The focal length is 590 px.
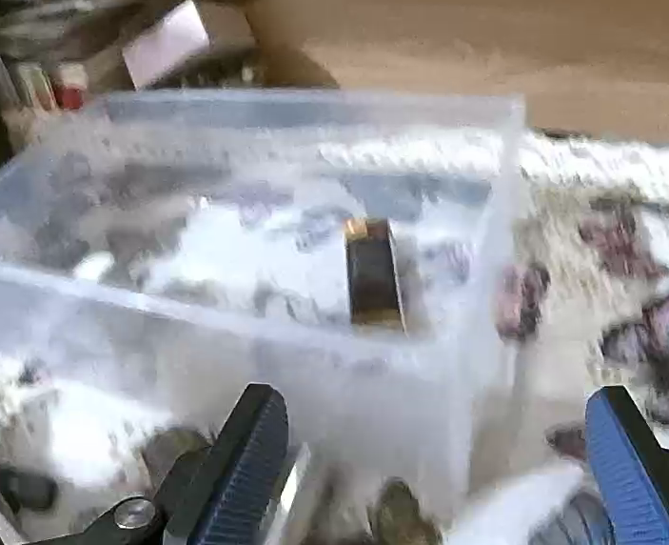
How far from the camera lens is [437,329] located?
0.836ft

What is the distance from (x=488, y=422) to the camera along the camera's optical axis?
215mm

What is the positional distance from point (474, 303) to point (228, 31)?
31.8 cm

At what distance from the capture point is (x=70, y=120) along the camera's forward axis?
1.058 feet

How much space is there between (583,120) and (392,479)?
305 millimetres

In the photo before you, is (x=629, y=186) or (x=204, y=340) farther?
(x=629, y=186)

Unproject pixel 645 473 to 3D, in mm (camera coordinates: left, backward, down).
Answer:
(-47, -79, 32)

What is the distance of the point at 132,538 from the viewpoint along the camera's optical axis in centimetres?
7.3

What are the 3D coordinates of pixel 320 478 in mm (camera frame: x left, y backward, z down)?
(7, -201, 73)

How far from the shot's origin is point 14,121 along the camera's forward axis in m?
0.395

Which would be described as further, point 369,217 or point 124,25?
point 124,25

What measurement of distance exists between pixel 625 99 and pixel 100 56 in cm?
37.8

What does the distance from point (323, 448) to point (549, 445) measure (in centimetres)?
8.4

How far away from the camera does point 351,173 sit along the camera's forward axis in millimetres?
363

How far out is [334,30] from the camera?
0.411 m

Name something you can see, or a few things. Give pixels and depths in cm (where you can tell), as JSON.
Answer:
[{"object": "gold cap", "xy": [373, 273], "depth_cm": 27.1}, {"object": "clear plastic box", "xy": [221, 317]}]

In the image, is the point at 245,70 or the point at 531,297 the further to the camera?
the point at 245,70

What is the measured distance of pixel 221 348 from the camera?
0.603 ft
